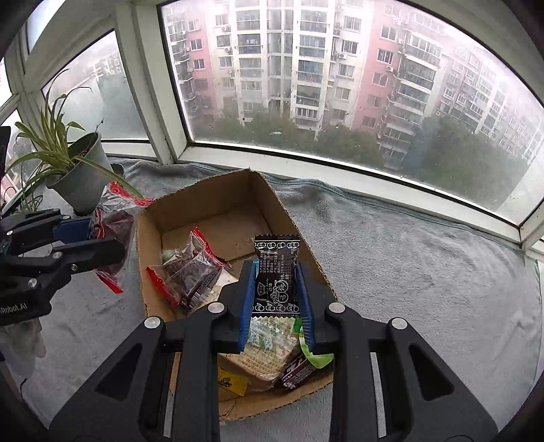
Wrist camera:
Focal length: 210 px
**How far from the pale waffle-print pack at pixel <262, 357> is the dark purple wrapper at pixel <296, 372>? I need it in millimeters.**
35 mm.

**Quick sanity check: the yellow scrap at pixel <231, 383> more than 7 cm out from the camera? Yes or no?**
Yes.

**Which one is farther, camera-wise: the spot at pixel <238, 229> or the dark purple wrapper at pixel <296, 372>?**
The spot at pixel <238, 229>.

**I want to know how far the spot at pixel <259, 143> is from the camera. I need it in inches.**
13.6 in.

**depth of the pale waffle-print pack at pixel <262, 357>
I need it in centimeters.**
15.8 cm.

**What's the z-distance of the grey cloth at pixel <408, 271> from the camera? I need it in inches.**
9.6 in.

